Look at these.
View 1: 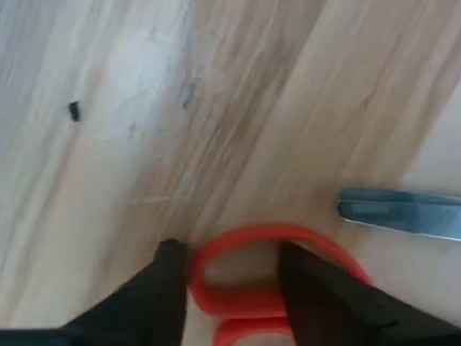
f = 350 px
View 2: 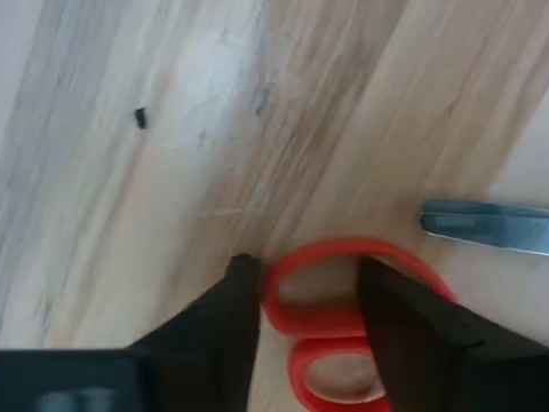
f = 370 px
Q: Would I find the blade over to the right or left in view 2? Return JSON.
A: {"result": "right"}
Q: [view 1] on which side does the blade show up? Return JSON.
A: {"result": "right"}
